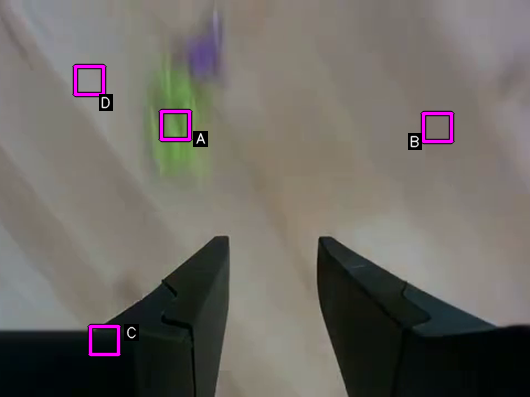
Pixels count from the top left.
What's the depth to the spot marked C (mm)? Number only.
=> 34
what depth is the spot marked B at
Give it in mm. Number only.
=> 140
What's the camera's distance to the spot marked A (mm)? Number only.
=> 143
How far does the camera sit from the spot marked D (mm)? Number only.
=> 146
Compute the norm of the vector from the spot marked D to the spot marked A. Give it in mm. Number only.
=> 42
